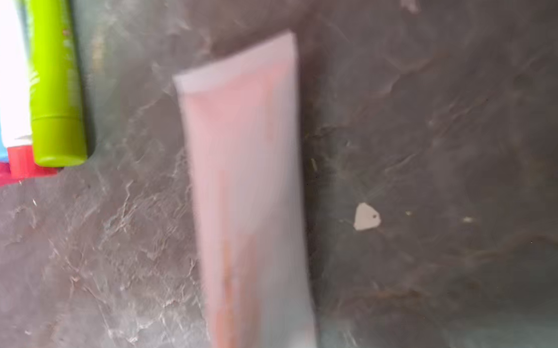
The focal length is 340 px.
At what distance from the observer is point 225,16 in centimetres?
13.8

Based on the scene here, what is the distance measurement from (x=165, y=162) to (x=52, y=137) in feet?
0.24

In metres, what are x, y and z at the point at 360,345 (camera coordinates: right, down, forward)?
(0.028, 0.057, 0.118)

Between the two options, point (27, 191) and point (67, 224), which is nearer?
point (67, 224)

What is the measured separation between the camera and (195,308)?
161 mm

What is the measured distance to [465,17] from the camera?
9.9 centimetres

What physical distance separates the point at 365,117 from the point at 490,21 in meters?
0.04

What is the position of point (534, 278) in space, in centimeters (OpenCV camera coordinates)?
(6.5, 2.6, 9.3)

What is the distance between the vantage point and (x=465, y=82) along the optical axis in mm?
99

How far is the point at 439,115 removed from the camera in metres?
0.10

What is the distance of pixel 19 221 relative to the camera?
10.84 inches

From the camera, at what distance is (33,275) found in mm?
270

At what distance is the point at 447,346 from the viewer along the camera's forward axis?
0.341ft

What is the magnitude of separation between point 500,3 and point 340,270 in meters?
0.08

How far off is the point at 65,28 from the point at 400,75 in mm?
185

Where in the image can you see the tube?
(248, 226)

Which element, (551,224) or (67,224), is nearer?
(551,224)

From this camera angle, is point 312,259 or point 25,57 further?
point 25,57

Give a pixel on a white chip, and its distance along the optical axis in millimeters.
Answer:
(366, 216), 115 millimeters
